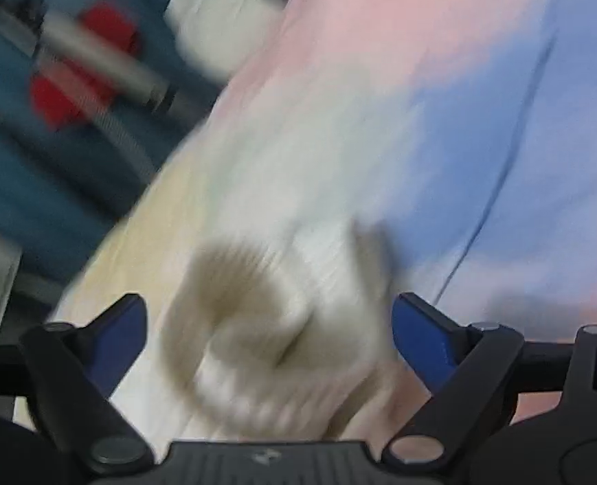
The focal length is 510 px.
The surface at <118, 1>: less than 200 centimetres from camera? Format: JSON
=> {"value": true}
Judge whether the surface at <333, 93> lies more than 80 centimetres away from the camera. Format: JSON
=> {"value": false}
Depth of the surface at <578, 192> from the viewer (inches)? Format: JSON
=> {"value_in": 7.6}
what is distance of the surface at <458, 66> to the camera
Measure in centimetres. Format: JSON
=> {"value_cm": 26.6}
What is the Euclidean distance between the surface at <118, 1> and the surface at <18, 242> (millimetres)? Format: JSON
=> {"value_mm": 1064}
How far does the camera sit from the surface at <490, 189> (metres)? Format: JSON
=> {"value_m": 0.228}
